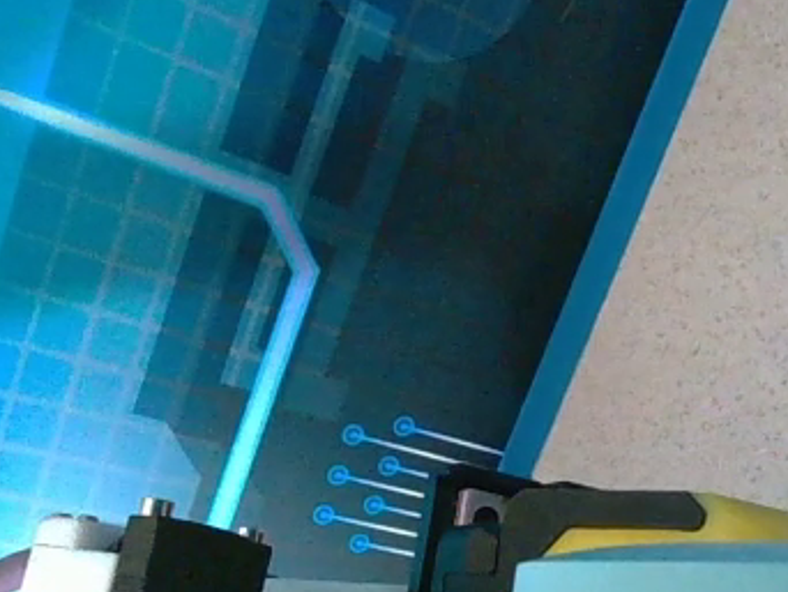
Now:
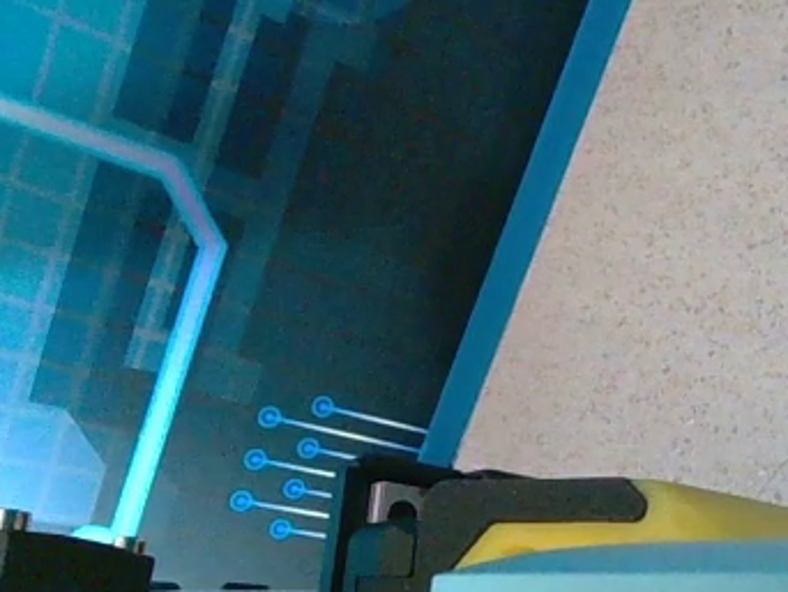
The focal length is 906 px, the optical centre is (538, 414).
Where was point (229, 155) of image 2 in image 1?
[324, 186]
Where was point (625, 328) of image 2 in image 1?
[700, 356]
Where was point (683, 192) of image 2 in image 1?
[759, 224]
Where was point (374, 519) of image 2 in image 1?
[461, 522]
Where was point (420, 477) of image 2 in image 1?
[503, 486]
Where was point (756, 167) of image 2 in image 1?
out of view
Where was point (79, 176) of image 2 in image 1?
[187, 205]
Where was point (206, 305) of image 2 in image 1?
[298, 326]
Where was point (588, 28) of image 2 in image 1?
[670, 65]
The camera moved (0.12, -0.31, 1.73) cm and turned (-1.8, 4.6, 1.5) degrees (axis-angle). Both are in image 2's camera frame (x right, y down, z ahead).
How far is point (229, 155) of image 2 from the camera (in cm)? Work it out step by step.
In image 1: (324, 186)
Lens distortion: small
Corrected for the turn = (324, 186) rotated by (1.8, -4.6, -1.5) degrees = (237, 157)
Parallax in x = 237 − 229 = 8 px, too small to triangulate
Estimated depth ≈ 63.6 cm
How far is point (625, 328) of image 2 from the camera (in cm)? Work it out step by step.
In image 1: (700, 356)
Lens distortion: small
Corrected for the turn = (700, 356) rotated by (1.8, -4.6, -1.5) degrees = (624, 325)
Parallax in y = 325 − 328 = -3 px, too small to triangulate
Estimated depth ≈ 58.3 cm
